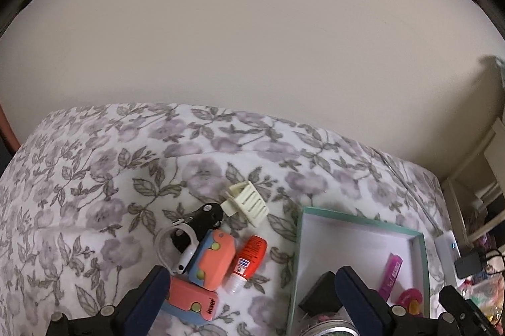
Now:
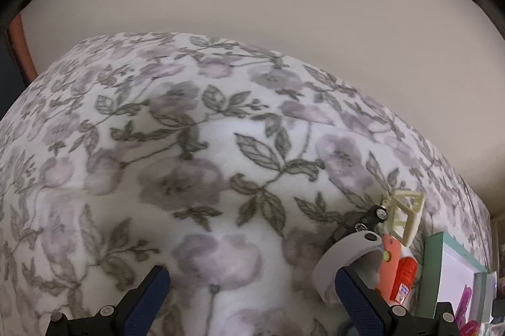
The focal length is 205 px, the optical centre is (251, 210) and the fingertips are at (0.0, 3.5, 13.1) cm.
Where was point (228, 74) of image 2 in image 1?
[135, 135]
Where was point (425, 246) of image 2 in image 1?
[297, 224]
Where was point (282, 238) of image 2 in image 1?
[153, 235]
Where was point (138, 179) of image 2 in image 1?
[85, 216]
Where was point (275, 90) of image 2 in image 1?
[163, 139]
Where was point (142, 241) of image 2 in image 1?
[87, 247]
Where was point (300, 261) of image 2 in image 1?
[166, 248]
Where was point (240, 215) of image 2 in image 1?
[130, 226]
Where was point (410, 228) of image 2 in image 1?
[241, 211]
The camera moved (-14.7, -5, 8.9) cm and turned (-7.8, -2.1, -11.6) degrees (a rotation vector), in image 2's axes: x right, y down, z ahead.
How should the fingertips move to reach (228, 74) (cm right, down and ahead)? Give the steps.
Same point in image 1: (135, 135)
Lens distortion: too large to triangulate
Estimated depth: about 22.8 cm
Right of the camera: about -3.1 cm
Down from the camera: about -18.2 cm
From the fingertips = (right, down, depth) - fingertips = (-3.1, -18.2, 22.8) - (0.0, 3.5, 13.1) = (-3.1, -21.7, 9.7) cm
Between the fingers? no
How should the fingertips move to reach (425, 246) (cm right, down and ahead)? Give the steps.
Same point in image 1: (297, 224)
Lens distortion: too large to triangulate
Estimated depth: about 18.4 cm
Right of the camera: about 21.8 cm
Down from the camera: about 4.5 cm
From the fingertips = (right, down, depth) - fingertips = (21.8, 4.5, 18.4) - (0.0, 3.5, 13.1) = (21.8, 1.0, 5.3) cm
Between the fingers? no
